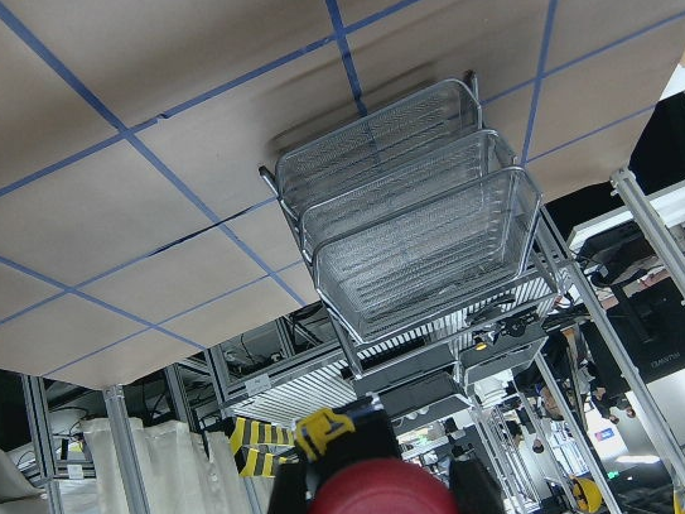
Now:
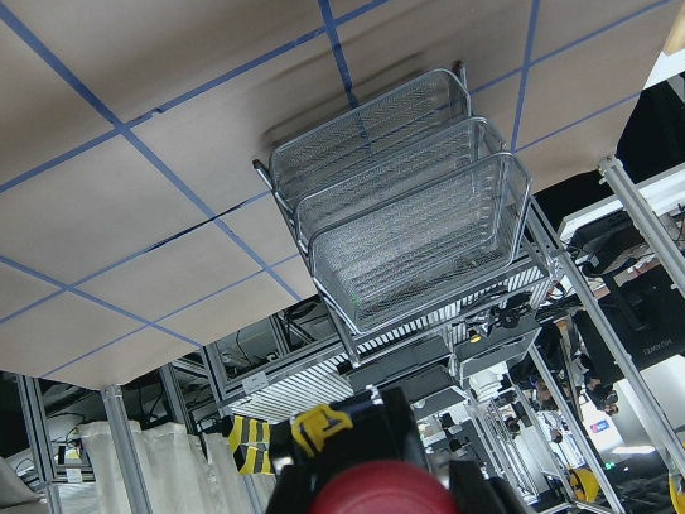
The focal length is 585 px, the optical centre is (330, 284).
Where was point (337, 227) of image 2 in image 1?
[342, 239]
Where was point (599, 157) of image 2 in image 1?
[612, 169]
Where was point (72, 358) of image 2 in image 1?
[74, 358]
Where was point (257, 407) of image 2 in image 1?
[260, 409]
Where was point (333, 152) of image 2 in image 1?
[341, 160]
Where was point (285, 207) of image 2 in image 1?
[291, 215]
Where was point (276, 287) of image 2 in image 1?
[281, 292]
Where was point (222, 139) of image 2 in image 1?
[228, 145]
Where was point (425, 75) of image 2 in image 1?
[436, 85]
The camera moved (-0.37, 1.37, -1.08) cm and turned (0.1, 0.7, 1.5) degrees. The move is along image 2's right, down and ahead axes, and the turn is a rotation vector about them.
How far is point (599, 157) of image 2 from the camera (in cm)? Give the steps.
In image 1: (612, 169)
Lens distortion: small
With the camera's turn undone = (612, 169) rotated by (-0.1, -0.7, -1.5) degrees = (600, 164)
Shift in y = 164 - 157 = 7 px, too small to triangulate
Depth by eye ≈ 117.9 cm
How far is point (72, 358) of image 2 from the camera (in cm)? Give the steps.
In image 1: (74, 358)
Lens distortion: small
With the camera's turn undone = (74, 358) rotated by (-0.1, -0.7, -1.5) degrees = (67, 366)
Shift in y = 366 - 358 = 8 px, too small to triangulate
Depth by eye ≈ 108.4 cm
